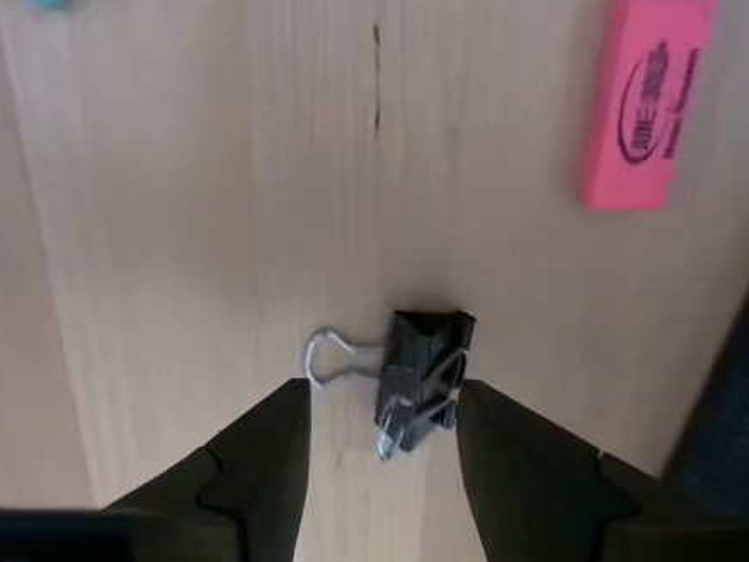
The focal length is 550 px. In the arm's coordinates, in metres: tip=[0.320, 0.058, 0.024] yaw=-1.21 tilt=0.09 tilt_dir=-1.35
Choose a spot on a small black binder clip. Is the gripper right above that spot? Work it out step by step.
Small black binder clip: pixel (431, 344)
Where the gripper would land: (362, 335)
Gap right in the picture: about 0.016 m
Gap up in the picture: about 0.000 m
Picture right, in the arm's axes = (cos(yaw), sin(yaw)) = (cos(-1.21), sin(-1.21)) = (0.353, -0.936)
Picture up, in the arm's axes = (-sin(yaw), cos(yaw)) = (0.936, 0.353)
Move = gap right * picture right + gap up * picture up = 0.016 * (0.353, -0.936) + 0.000 * (0.936, 0.353) = (0.006, -0.015) m
Goal = tip + move = (0.320, 0.058) + (0.006, -0.015) = (0.326, 0.043) m
Distance to move = sqrt(0.006^2 + (-0.015)^2) = 0.016 m
Lined up (within 0.02 m)? 0.016 < 0.02, so yes
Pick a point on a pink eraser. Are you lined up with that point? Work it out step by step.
Pink eraser: pixel (652, 99)
Where the gripper would land: (362, 335)
Gap right in the picture: about 0.064 m
Gap up in the picture: about 0.057 m
Picture right, in the arm's axes = (cos(yaw), sin(yaw)) = (cos(-1.21), sin(-1.21)) = (0.353, -0.936)
Picture up, in the arm's axes = (-sin(yaw), cos(yaw)) = (0.936, 0.353)
Move = gap right * picture right + gap up * picture up = 0.064 * (0.353, -0.936) + 0.057 * (0.936, 0.353) = (0.076, -0.040) m
Goal = tip + move = (0.320, 0.058) + (0.076, -0.040) = (0.396, 0.018) m
Distance to move = sqrt(0.076^2 + (-0.040)^2) = 0.086 m
Lined up (within 0.02 m)? 0.086 >= 0.02, so no
